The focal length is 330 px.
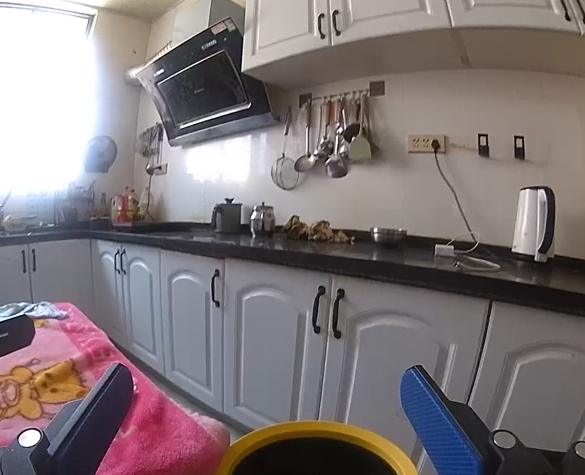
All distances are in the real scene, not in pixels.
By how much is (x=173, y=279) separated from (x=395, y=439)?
983 millimetres

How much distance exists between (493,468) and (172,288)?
1316 mm

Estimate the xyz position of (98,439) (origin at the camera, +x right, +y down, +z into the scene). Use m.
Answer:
(-0.058, 0.060, 0.073)

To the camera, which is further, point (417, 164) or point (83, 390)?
point (417, 164)

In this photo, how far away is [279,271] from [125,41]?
109.37 inches

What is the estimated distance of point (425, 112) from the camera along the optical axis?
3.945 feet

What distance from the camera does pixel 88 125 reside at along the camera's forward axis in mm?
2177

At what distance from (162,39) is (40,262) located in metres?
2.090

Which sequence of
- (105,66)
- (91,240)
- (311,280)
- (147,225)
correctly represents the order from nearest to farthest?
(311,280)
(147,225)
(91,240)
(105,66)

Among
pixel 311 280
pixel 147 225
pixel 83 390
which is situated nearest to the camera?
pixel 83 390

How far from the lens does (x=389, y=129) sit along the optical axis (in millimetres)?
1299

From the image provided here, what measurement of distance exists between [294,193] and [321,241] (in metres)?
0.418

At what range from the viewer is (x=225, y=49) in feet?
4.672

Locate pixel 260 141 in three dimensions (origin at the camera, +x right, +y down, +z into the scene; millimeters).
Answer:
(-164, -515, 1712)

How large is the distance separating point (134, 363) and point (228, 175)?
1181 mm

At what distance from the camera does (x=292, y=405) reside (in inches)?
35.86

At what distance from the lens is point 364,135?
129.9 centimetres

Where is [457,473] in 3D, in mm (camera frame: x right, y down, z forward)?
(50, 66, 69)

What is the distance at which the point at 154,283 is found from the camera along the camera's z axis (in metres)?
1.348

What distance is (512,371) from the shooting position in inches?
21.88

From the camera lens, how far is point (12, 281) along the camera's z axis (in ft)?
4.409

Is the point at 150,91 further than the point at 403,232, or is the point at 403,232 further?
the point at 150,91
